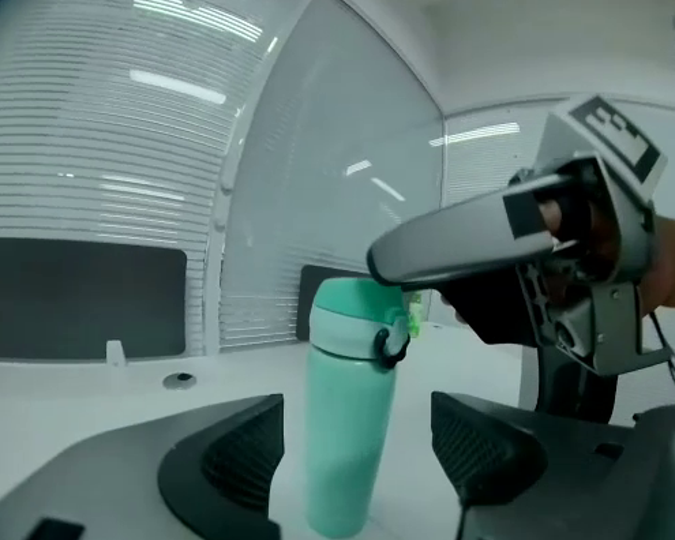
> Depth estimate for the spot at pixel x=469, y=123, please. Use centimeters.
Estimated at 121.8 cm.
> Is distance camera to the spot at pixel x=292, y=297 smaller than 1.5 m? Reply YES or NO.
YES
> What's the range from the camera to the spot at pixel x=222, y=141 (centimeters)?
48.7 cm.
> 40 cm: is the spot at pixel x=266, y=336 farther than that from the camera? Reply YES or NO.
YES
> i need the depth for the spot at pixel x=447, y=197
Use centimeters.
131.1 cm, roughly.
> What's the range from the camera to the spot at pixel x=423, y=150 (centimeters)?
About 115.3 cm from the camera.
